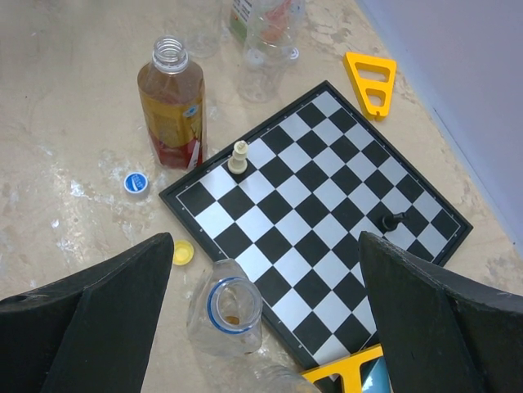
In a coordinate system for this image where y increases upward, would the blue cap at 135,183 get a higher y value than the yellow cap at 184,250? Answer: yes
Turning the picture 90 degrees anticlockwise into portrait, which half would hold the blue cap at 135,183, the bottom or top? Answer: bottom
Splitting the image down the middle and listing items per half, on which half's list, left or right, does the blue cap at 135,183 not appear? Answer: right
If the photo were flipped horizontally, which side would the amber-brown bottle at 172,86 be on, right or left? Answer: right
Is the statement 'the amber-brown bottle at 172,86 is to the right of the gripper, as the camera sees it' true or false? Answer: false
